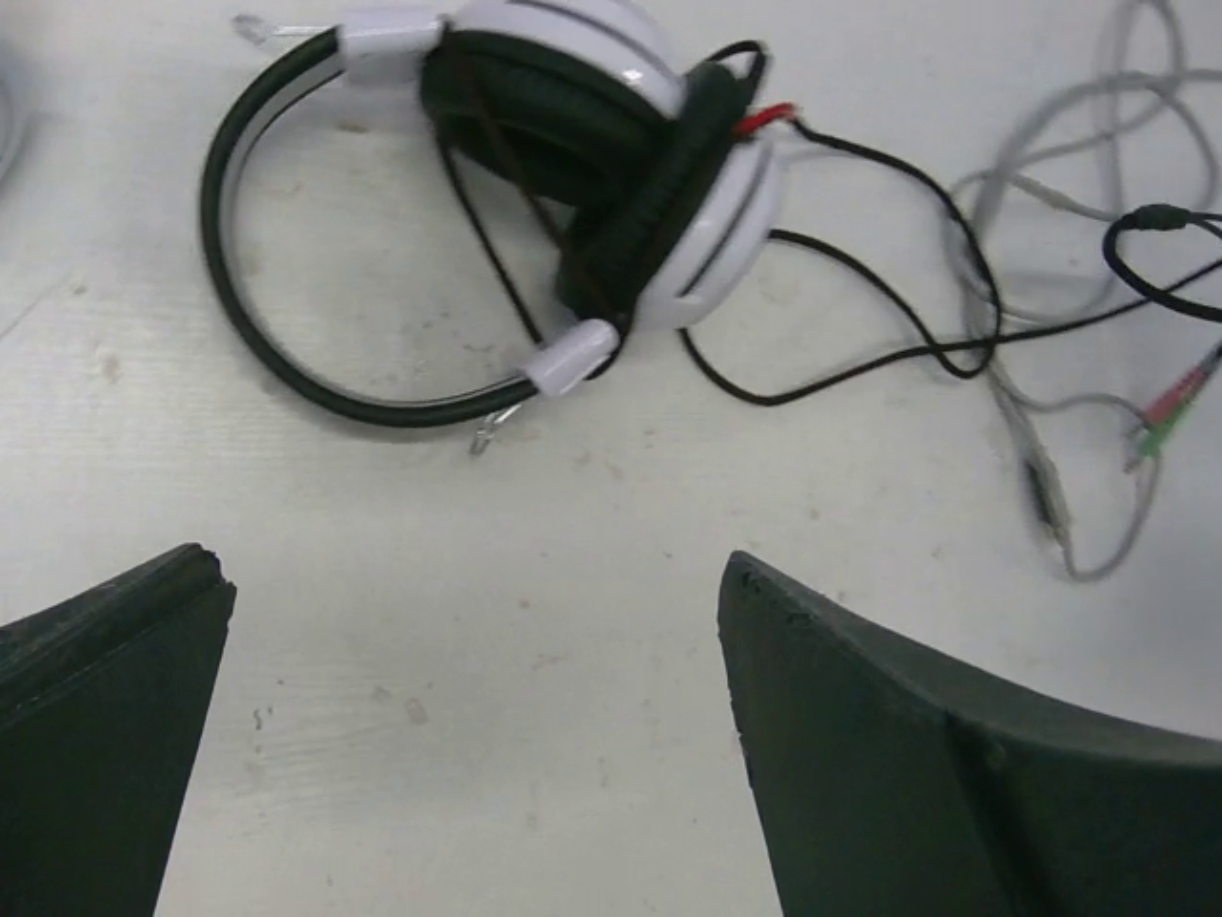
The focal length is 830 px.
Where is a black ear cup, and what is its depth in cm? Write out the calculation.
Position in the image: (585, 132)
Opposite edges: (427, 61), (644, 170)
Span in pixels = sqrt((644 - 427)^2 + (170 - 61)^2) = 243 px
Physical span ≈ 8.3 cm
Distance from the camera = focal length * physical span / span in pixels = 830 * 8.3 / 243 = 28.3 cm
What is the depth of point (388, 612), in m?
0.339
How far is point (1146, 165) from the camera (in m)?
0.471
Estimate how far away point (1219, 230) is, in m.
0.486
